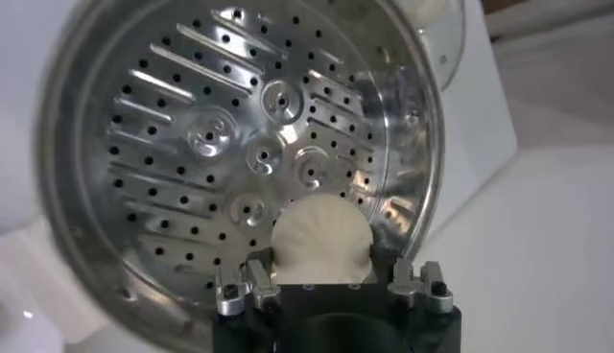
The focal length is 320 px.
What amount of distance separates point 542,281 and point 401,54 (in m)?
0.40

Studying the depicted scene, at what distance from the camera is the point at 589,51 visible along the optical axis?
954 mm

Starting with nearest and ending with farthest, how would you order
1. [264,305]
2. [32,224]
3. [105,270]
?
[264,305]
[32,224]
[105,270]

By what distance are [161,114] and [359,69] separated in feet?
0.62

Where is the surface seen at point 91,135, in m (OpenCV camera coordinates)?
(-0.150, -0.032, 0.216)

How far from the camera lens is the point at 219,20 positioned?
0.26m

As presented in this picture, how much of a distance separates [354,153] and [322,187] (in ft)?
0.16

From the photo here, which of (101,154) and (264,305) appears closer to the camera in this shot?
(264,305)

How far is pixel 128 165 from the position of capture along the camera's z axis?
24.1cm

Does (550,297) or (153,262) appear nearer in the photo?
(153,262)

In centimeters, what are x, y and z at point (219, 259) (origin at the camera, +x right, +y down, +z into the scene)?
(-8.2, 7.0, 28.7)

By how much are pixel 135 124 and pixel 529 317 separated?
1.692ft

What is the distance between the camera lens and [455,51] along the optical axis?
57.0 centimetres

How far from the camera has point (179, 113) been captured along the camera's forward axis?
25.3cm

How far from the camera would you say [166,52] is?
0.24 metres

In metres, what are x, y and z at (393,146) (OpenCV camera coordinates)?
(0.088, -0.038, 0.329)

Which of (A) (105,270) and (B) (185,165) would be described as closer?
(A) (105,270)

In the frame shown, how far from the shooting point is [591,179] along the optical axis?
1.881ft

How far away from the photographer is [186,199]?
265 millimetres

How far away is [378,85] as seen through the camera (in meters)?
0.32

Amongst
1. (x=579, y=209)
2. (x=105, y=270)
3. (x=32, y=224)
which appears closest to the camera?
(x=32, y=224)

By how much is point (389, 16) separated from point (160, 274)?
285mm

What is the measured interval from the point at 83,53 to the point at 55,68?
0.02 meters
